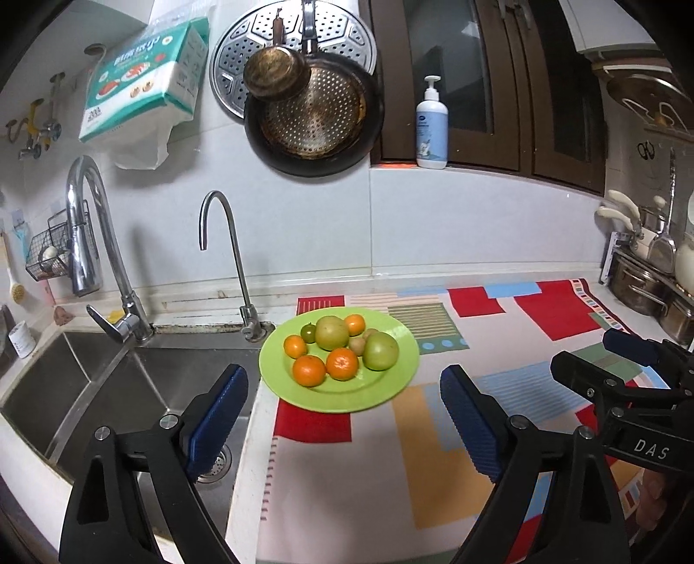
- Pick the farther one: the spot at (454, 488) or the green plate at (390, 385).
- The green plate at (390, 385)
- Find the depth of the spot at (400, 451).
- 24 centimeters
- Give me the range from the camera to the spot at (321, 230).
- 47 centimeters
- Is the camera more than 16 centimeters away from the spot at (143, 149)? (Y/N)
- Y
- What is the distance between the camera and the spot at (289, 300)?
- 51 centimeters
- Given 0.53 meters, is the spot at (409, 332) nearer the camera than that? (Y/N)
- Y
